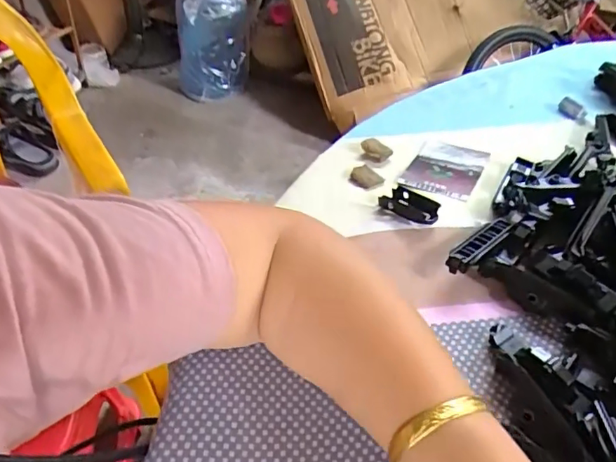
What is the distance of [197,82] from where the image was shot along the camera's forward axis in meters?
2.443

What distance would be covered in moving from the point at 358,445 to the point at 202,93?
235.2 cm

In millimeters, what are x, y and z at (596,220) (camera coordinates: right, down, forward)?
(205, -7, 371)

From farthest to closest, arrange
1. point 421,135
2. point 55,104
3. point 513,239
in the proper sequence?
point 55,104
point 421,135
point 513,239

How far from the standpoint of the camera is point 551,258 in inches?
14.91

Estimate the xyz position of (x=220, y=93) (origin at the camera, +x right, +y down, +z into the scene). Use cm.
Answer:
(-40.0, -63.1, 239.3)

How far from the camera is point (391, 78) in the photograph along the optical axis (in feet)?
6.860

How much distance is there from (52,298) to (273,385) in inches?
5.55

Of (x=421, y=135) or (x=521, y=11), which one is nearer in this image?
(x=421, y=135)

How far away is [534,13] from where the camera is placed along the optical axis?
2.088m

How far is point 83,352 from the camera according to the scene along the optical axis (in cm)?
23.6

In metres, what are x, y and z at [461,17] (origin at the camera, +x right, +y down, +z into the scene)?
(0.630, -0.878, 2.147)

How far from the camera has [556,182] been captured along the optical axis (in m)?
0.426

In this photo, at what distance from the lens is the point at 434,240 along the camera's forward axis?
1.300 feet

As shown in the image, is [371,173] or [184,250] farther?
[371,173]

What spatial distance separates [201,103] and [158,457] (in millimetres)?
2252

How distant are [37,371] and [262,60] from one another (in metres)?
2.740

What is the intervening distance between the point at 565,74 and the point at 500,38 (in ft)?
4.710

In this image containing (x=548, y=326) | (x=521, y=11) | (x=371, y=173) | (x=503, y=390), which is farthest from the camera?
(x=521, y=11)

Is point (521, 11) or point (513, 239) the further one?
point (521, 11)

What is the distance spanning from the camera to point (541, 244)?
404 mm

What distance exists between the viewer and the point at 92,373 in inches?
9.77

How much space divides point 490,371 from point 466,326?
34mm
